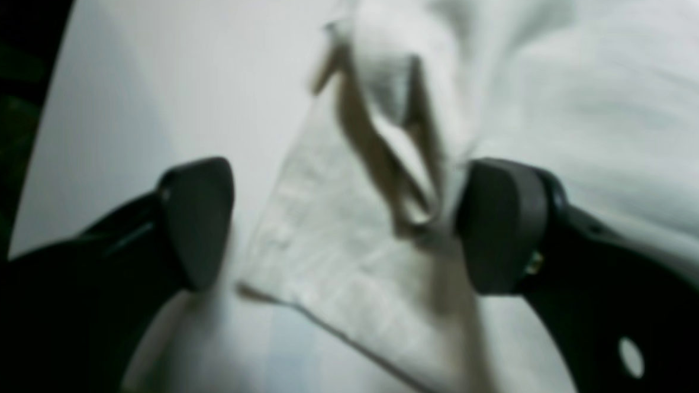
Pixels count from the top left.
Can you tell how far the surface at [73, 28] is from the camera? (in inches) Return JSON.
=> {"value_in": 6.7}
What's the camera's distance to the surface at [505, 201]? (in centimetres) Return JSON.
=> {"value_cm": 7.4}
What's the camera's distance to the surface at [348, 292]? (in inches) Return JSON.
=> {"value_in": 5.4}
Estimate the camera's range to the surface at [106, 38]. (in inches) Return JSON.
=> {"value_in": 6.5}
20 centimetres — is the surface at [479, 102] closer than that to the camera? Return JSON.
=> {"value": true}
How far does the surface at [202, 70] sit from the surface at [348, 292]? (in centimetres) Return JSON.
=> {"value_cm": 12.5}
